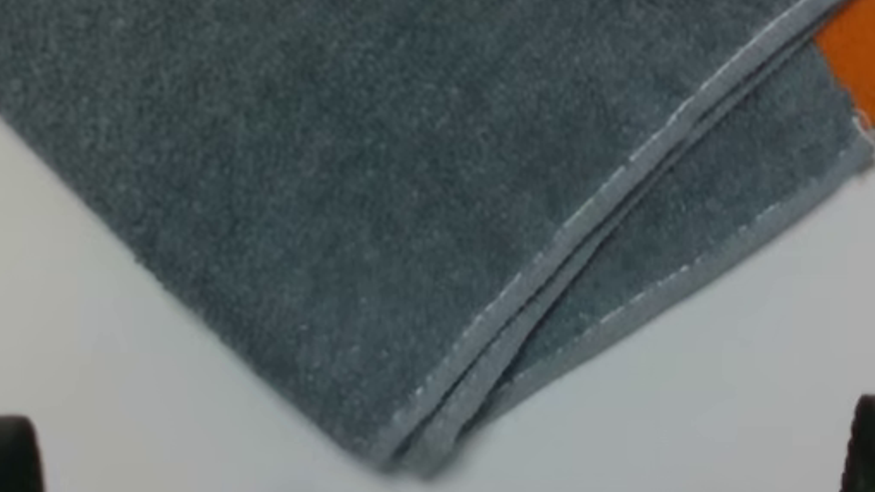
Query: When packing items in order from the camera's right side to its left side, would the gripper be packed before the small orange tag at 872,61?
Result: No
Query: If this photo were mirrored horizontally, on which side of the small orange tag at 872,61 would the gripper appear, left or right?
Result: Right
